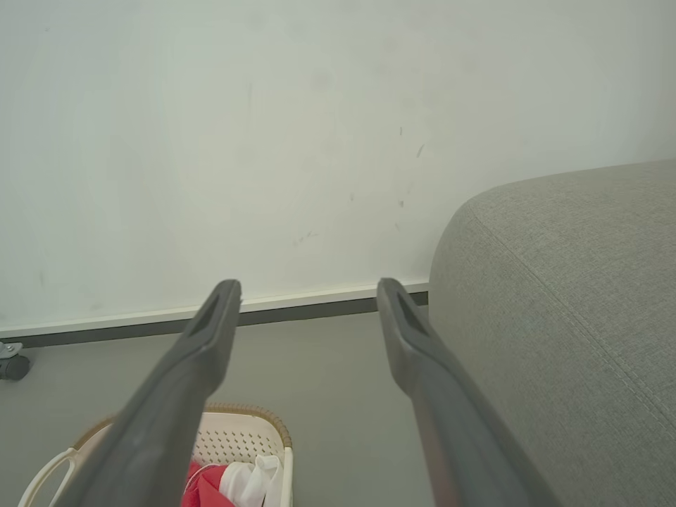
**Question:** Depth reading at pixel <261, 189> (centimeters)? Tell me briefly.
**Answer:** Roughly 63.0 cm from the viewpoint.

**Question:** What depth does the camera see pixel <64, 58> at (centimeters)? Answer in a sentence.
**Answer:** The depth is 51.3 cm.

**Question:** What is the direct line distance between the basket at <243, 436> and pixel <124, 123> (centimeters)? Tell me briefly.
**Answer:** Close to 52.8 cm.

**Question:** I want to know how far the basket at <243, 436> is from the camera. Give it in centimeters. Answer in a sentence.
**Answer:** Its depth is about 46.3 cm.

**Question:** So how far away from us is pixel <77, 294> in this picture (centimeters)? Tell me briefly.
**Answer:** Roughly 72.1 cm.

